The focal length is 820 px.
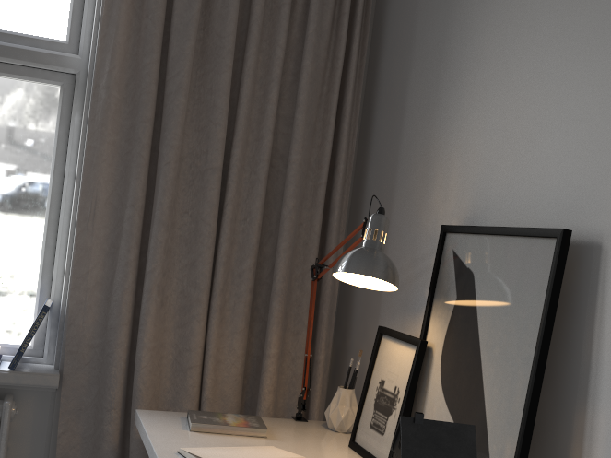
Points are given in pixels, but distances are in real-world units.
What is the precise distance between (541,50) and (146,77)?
3.83 feet

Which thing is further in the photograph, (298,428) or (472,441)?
(298,428)

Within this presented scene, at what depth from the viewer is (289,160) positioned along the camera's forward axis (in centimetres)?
255

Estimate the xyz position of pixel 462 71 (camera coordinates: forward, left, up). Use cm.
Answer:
(214, -40, 40)

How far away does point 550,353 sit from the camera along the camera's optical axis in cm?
163

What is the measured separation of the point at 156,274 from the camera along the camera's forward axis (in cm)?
241

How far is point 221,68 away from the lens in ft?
8.20

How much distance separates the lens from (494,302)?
68.6 inches

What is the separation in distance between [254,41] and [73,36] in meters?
0.58

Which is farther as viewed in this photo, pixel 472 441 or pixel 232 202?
pixel 232 202

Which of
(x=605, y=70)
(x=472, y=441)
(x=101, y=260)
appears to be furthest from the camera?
(x=101, y=260)

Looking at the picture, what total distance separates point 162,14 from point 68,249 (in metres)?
0.77

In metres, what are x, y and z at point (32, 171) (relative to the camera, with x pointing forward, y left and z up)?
(2.58, 0.87, 0.18)

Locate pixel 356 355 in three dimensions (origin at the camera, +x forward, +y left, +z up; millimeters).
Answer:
(2570, -159, -398)

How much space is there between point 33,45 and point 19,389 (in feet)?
3.52

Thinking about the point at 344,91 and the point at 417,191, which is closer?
the point at 417,191

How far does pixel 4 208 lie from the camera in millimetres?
2556

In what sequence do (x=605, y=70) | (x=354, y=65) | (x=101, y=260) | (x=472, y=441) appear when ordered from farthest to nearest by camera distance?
1. (x=354, y=65)
2. (x=101, y=260)
3. (x=605, y=70)
4. (x=472, y=441)

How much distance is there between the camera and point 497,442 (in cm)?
163

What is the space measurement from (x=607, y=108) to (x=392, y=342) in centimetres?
83

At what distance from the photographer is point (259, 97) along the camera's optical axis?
259 centimetres

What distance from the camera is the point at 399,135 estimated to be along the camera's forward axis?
97.1 inches

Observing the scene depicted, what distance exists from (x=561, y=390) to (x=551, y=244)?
0.92 feet
